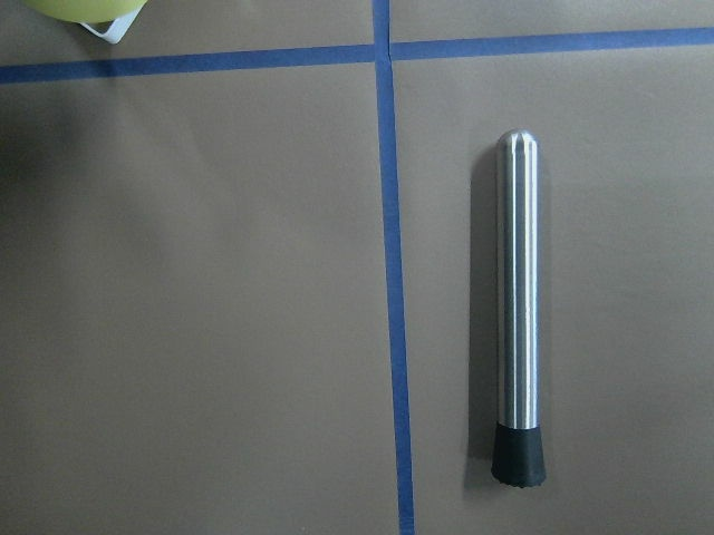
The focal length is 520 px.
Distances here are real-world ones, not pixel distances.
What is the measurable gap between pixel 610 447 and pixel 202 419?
262mm

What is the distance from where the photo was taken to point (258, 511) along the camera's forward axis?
13.18 inches

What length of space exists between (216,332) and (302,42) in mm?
180

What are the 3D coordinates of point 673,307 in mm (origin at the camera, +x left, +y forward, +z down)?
(-197, 324, 23)

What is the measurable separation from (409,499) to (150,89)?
0.299 meters

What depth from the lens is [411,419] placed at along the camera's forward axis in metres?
0.329

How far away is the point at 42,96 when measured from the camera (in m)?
0.299

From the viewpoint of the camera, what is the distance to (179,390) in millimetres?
323

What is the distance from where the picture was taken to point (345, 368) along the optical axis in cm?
32.4

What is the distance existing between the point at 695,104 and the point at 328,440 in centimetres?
30.4

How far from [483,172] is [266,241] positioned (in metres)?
0.137

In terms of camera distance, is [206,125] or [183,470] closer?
[206,125]

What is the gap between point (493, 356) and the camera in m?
0.325

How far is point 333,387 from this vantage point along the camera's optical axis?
12.82 inches

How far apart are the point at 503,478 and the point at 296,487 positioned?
13.0 centimetres

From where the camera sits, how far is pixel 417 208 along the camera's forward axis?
0.313 metres

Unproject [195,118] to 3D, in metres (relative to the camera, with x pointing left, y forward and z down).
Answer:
(0.094, 0.303, -0.089)

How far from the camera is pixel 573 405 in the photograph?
331mm

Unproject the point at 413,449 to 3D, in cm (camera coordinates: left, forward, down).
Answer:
(-3.6, 33.2, 11.5)

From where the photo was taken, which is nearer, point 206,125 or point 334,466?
point 206,125
